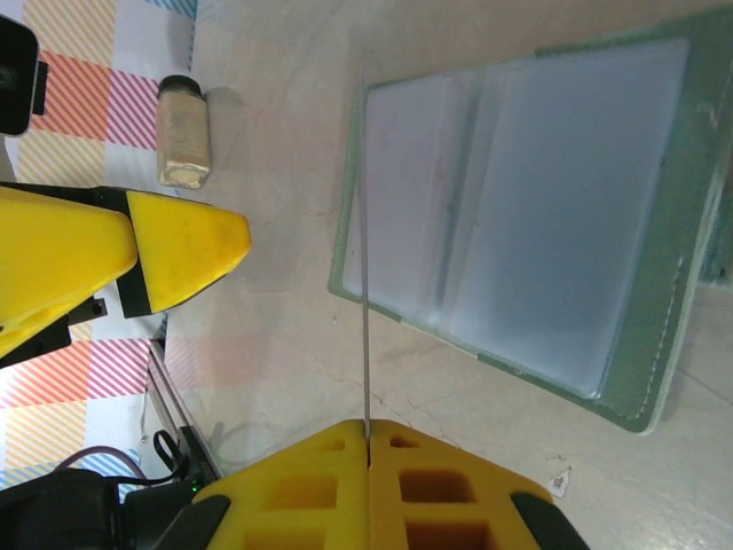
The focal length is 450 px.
Question: depth check: the spot at pixel (391,319) vs the spot at pixel (594,301), which is farther
Answer: The spot at pixel (391,319)

Question: distance from camera to the spot at pixel (244,392)?
Answer: 34.5 cm

Question: Say the depth of the spot at pixel (605,355).
Answer: 12.2 cm

Question: Estimate how far from the lens the spot at pixel (630,311) is.
Answer: 11.7 cm

